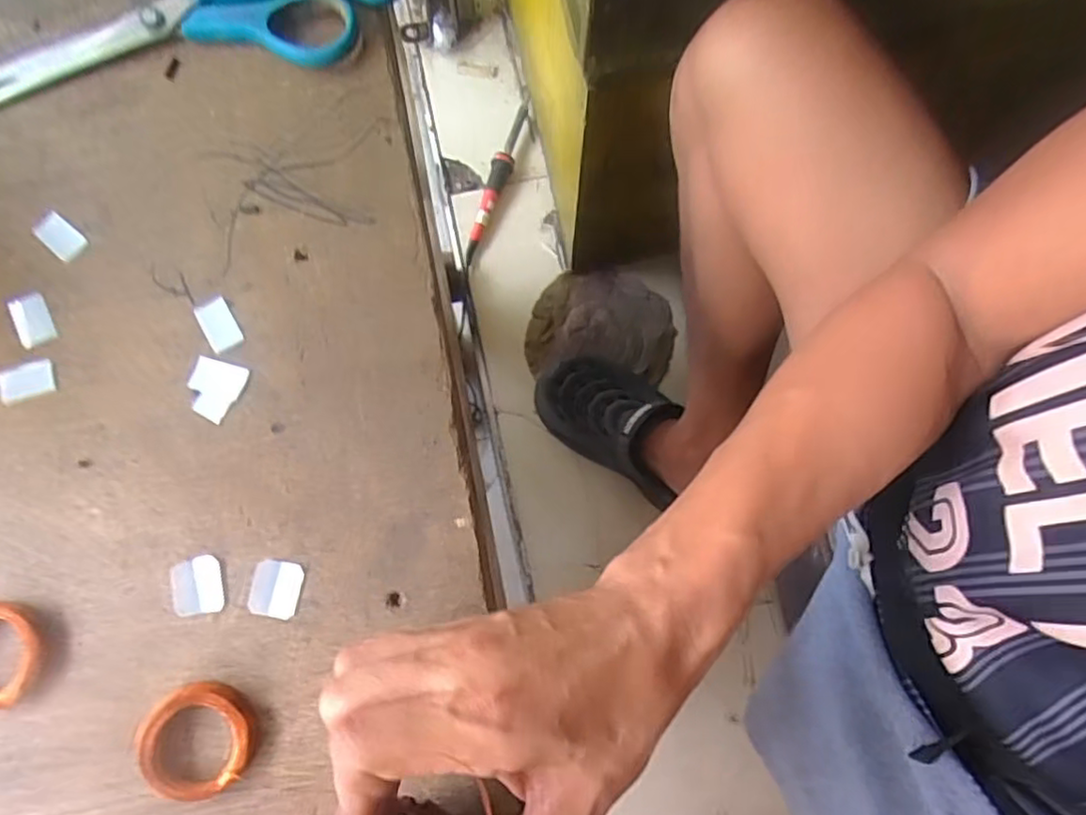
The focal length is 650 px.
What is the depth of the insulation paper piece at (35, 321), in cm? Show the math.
Edge pixels: (23, 295), (42, 346)
Actual size ~ 2.6 cm
Apparent size = sqrt((42 - 23)**2 + (346 - 295)**2) = 54 px
Distance = focal length * actual size / apparent size = 650 * 2.6 / 54 = 31.3 cm
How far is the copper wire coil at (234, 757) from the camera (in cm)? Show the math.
Edge pixels: (135, 741), (259, 741)
Actual size ~ 5.2 cm
Apparent size = 259 - 135 = 124 px
Distance = focal length * actual size / apparent size = 650 * 5.2 / 124 = 27.3 cm
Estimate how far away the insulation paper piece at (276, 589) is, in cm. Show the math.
Edge pixels: (282, 560), (269, 619)
Actual size ~ 2.7 cm
Apparent size = sqrt((282 - 269)**2 + (619 - 560)**2) = 60 px
Distance = focal length * actual size / apparent size = 650 * 2.7 / 60 = 29.3 cm
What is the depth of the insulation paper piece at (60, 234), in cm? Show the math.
Edge pixels: (40, 219), (80, 256)
Actual size ~ 2.7 cm
Apparent size = sqrt((80 - 40)**2 + (256 - 219)**2) = 54 px
Distance = focal length * actual size / apparent size = 650 * 2.7 / 54 = 32.5 cm
